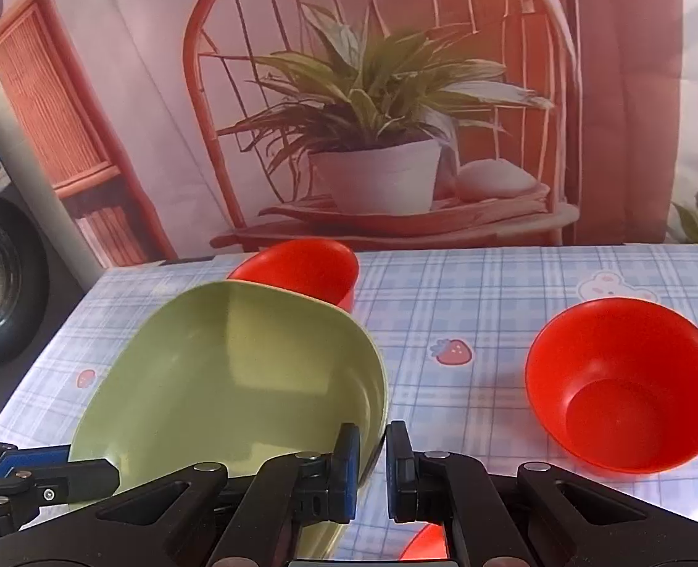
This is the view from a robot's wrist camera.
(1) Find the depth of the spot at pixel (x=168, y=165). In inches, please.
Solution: around 21.7 inches
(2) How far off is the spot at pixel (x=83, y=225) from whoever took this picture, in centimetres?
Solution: around 65.5 centimetres
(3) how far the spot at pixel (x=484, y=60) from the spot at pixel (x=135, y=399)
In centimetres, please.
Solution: around 39.7 centimetres
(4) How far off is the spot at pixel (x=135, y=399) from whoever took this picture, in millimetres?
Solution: around 189 millimetres
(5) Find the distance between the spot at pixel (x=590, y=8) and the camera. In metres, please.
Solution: around 0.321 metres
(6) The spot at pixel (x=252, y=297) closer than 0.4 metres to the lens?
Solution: yes
